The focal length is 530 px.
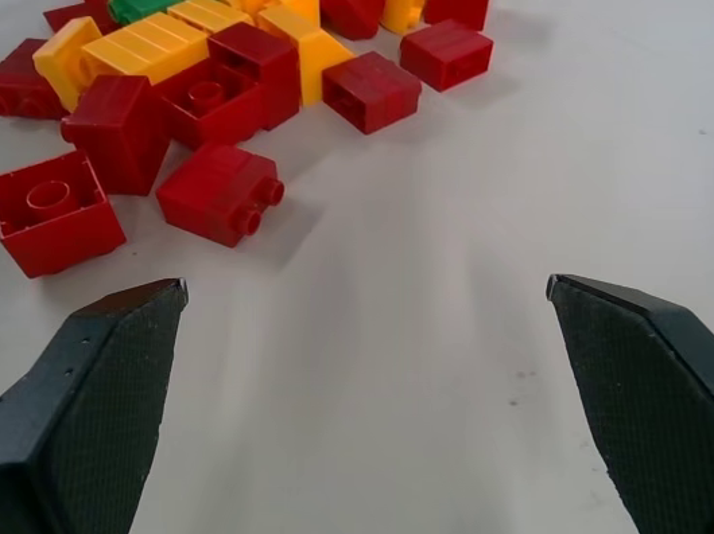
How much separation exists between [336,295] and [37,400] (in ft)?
0.35

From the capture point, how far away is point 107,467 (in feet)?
0.22

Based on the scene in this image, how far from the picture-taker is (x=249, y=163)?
0.579 ft

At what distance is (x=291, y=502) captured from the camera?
125mm

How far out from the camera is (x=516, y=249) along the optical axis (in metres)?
0.18

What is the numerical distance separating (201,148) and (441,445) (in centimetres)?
12.2

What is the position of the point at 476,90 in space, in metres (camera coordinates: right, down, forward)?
(0.053, -0.078, 0.235)

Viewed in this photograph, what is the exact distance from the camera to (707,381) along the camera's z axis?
65 mm

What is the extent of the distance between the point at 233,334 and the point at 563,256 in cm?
10.8

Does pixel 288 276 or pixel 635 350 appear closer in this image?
pixel 635 350

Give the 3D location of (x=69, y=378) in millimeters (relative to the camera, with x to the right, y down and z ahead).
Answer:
(-35, 14, 63)

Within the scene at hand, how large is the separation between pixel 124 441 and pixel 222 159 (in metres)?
0.12

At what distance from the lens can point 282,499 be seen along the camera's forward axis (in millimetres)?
125

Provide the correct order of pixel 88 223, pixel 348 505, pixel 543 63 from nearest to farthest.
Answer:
pixel 348 505 → pixel 88 223 → pixel 543 63

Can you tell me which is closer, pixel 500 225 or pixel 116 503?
pixel 116 503

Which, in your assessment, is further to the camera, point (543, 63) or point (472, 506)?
point (543, 63)

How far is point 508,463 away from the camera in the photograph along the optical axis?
13.2 centimetres

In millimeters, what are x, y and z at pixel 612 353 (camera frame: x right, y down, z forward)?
(39, 13, 83)

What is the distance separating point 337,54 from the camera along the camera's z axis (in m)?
0.22

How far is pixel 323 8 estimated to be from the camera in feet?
0.79

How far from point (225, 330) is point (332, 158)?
0.08 meters

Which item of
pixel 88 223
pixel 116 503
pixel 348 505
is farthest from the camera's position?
pixel 88 223

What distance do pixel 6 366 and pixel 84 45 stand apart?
0.13m
